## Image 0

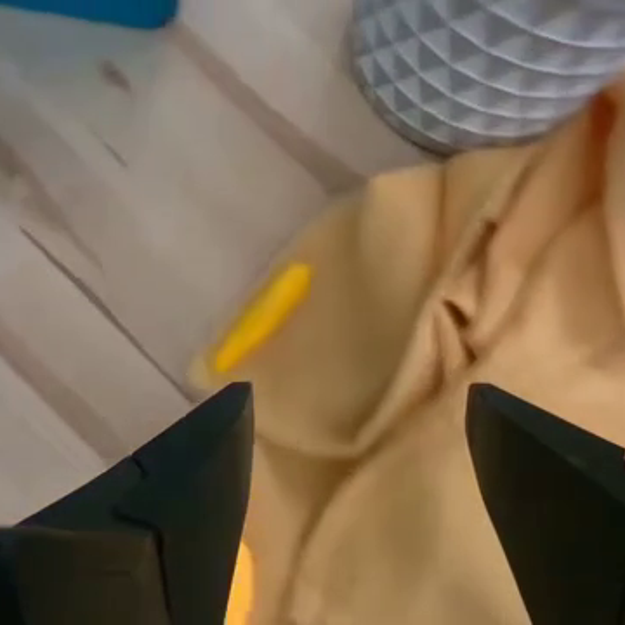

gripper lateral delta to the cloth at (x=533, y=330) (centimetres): 8.5 to the right
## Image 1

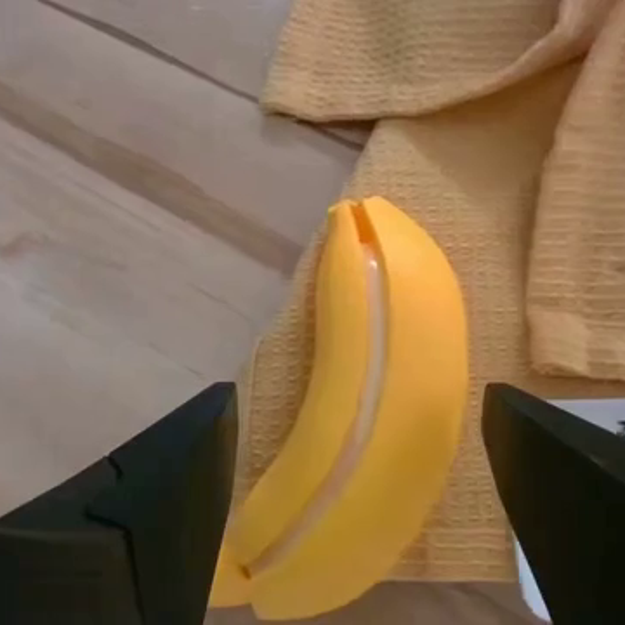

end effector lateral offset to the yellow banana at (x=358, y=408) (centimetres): 0.3 to the left
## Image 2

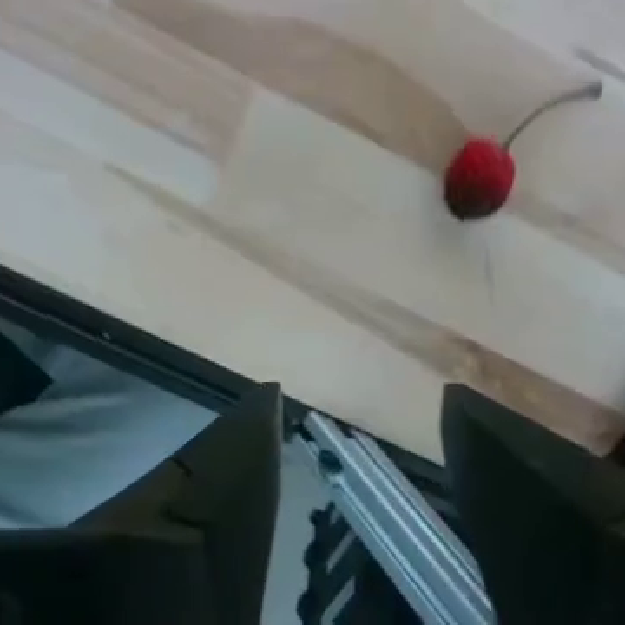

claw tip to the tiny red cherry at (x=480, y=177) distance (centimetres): 9.3
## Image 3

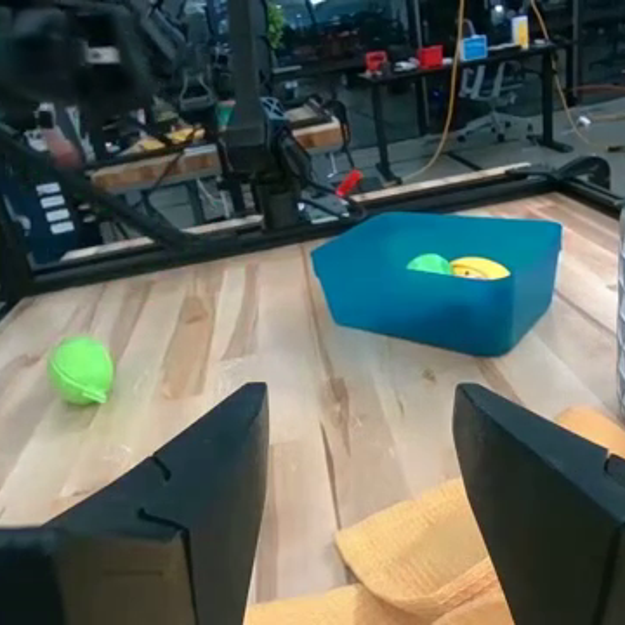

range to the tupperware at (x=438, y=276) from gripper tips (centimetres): 31.2
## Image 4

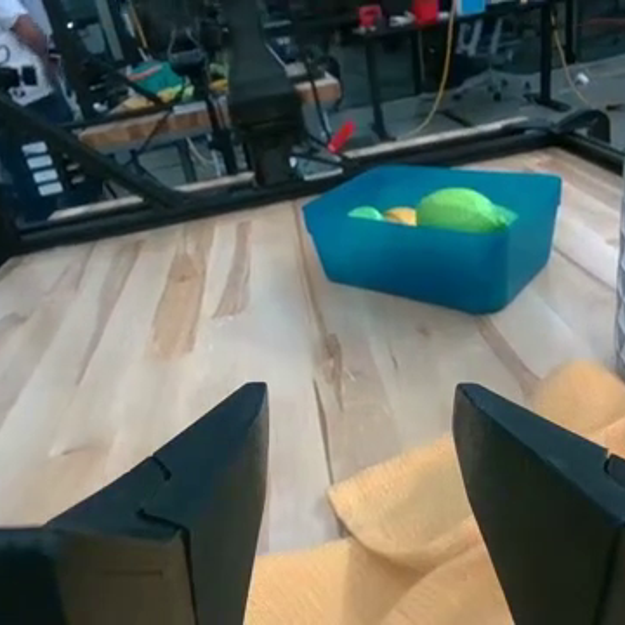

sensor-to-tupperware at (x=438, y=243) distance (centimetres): 40.2
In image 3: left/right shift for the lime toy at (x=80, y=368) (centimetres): 20.7 to the left
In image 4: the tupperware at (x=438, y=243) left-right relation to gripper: right
